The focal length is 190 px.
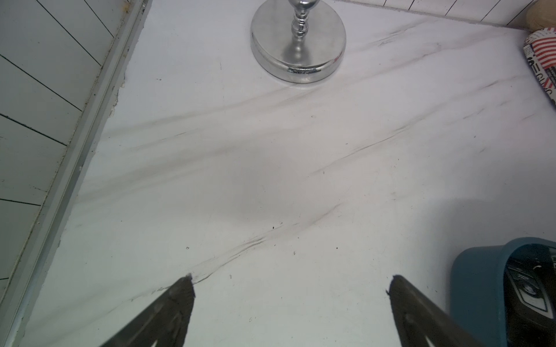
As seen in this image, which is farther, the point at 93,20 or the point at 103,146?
the point at 93,20

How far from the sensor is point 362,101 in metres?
0.288

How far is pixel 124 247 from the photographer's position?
0.675 feet

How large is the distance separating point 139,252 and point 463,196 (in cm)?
39.7

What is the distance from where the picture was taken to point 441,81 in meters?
0.312

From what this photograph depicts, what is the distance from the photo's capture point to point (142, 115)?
252mm

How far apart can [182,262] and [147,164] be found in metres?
0.117

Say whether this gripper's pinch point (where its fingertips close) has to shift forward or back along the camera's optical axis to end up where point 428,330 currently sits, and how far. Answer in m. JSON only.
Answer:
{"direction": "back", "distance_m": 0.029}

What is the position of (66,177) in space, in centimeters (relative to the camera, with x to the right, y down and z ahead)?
(-25.0, 0.4, 22.3)

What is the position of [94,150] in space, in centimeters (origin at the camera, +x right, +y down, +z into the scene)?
(-23.0, -2.6, 23.5)

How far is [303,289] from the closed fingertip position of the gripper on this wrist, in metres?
0.134

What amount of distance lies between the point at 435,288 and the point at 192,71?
40.4 centimetres

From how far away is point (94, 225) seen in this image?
0.209 metres

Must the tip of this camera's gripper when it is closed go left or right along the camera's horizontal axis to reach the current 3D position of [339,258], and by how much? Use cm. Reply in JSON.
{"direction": "right", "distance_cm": 6.3}

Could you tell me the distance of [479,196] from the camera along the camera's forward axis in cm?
26.0

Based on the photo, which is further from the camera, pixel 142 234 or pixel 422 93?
pixel 422 93

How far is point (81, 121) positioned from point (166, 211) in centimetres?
17.1

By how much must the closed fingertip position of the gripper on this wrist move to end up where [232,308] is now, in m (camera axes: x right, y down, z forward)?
(-0.053, 0.079, 0.103)

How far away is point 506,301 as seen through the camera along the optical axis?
0.205m

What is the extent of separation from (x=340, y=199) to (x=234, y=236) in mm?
133

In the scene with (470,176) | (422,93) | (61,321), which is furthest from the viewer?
(422,93)

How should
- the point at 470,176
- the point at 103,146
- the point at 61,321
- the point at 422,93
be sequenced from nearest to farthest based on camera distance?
1. the point at 61,321
2. the point at 103,146
3. the point at 470,176
4. the point at 422,93

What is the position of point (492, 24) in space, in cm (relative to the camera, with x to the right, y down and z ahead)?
(39.9, -27.0, 37.3)

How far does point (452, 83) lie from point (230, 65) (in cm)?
35.0

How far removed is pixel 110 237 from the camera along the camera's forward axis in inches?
8.17

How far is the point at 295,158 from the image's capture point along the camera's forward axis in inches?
9.92

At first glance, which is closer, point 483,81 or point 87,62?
point 87,62
